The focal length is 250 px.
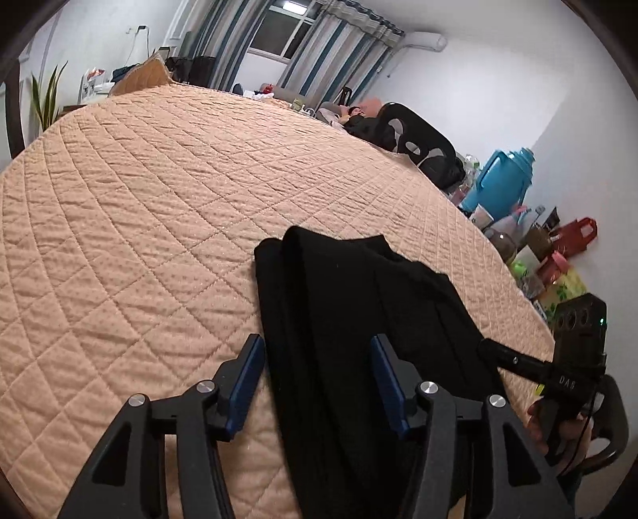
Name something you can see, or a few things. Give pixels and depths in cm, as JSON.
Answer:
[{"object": "black fabric pants", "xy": [359, 319], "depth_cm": 13.7}]

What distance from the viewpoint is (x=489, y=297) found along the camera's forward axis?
35.1 centimetres

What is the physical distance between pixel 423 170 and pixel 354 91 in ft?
12.696

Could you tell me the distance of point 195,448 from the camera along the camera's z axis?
50mm

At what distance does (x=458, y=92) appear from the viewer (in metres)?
2.039

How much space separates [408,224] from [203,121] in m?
0.348

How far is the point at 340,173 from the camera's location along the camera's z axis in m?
0.354

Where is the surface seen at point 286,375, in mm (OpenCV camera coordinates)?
(-15, 51, 116)

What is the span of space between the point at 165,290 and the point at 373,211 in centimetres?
27.1

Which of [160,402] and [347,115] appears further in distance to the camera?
[347,115]

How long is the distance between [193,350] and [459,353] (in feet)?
0.601

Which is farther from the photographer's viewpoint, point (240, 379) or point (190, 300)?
point (190, 300)

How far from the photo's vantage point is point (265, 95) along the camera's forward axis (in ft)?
4.739

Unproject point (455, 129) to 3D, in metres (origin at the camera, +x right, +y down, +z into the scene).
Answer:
(1.635, -1.696, 2.154)

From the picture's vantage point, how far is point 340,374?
11.5cm

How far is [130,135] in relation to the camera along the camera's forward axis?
0.192 meters

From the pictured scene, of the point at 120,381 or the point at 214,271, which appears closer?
the point at 120,381

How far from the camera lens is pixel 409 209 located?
1.324 ft
